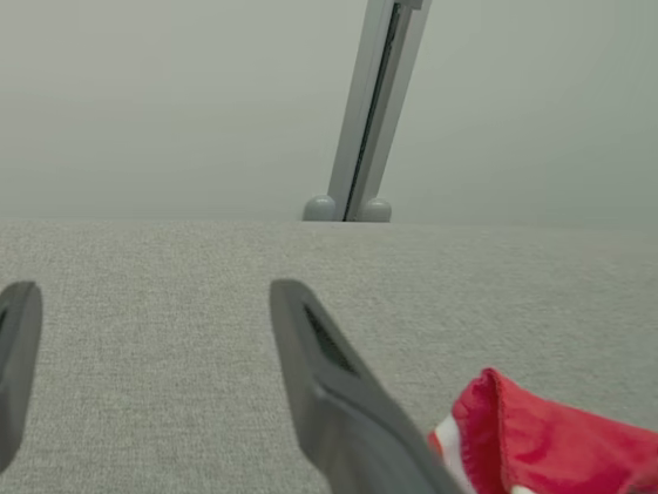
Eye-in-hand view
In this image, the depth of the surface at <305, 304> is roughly 0.10 m.
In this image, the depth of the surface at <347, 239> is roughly 0.41 m.
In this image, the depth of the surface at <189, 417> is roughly 0.23 m.
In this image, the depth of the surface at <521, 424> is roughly 0.21 m.
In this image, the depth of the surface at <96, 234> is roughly 0.36 m.
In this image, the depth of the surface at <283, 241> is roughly 0.39 m.
